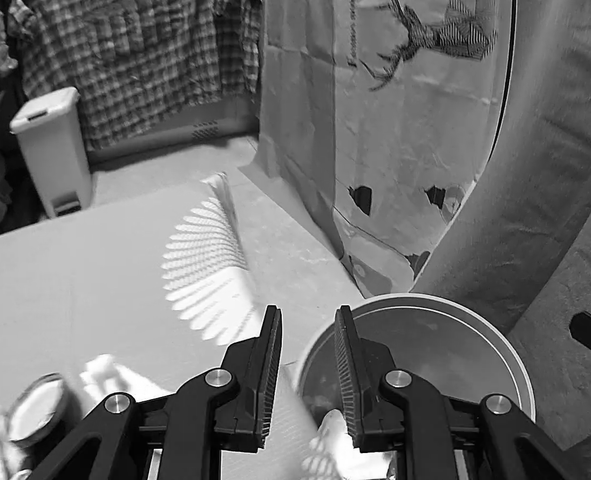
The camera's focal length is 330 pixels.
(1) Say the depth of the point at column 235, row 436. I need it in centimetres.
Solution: 6.4 centimeters.
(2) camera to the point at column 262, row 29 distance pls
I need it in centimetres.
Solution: 91.4 centimeters.
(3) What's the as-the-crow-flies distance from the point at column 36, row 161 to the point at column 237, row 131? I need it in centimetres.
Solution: 77.1 centimeters.
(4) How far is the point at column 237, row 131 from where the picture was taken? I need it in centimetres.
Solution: 125.3 centimeters.
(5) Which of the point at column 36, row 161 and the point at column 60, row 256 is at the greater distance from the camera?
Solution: The point at column 36, row 161.
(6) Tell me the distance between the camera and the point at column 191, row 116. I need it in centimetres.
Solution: 112.6 centimeters.
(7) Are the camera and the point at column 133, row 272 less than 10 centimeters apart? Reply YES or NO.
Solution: NO.
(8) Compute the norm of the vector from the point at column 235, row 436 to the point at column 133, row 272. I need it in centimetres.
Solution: 29.6 centimeters.
